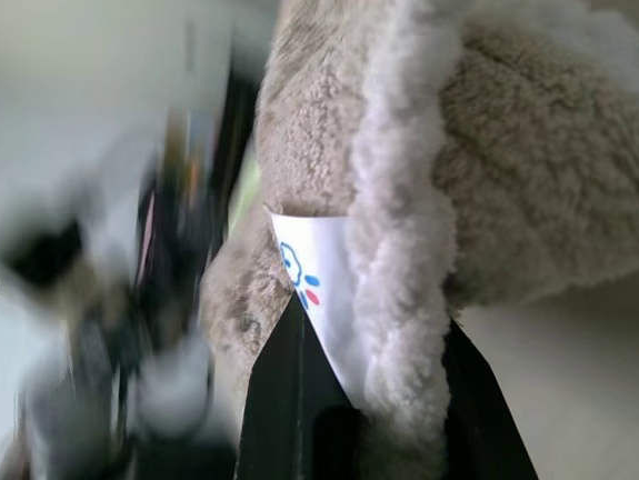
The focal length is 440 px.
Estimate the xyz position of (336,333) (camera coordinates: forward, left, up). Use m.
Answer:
(0.062, -0.002, -0.013)

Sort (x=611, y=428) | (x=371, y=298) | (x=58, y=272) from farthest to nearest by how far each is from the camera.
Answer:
(x=58, y=272) → (x=611, y=428) → (x=371, y=298)

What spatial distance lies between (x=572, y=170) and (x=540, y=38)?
0.069 feet

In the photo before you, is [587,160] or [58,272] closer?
[587,160]

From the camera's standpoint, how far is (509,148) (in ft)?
0.204

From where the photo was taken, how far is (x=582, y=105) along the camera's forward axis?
0.204 feet

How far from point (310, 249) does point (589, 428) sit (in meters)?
0.098

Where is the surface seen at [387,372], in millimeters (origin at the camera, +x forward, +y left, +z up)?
(58, -9, -17)

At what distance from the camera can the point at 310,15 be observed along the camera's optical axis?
0.094m

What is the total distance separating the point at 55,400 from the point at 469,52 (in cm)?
32.8

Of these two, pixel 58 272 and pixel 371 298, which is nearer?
pixel 371 298

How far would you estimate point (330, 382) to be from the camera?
0.202ft

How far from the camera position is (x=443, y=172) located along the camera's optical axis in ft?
0.213

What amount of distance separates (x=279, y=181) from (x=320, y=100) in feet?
0.051

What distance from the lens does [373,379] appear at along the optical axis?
59 mm

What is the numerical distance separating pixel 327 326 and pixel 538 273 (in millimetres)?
31

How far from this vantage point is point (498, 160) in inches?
2.46

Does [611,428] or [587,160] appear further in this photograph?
[611,428]

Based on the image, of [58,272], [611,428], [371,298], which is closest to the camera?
[371,298]

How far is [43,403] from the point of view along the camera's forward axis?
0.288m

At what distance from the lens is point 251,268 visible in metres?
0.112

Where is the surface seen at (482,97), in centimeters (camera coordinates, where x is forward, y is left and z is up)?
(6.4, -2.4, 2.1)
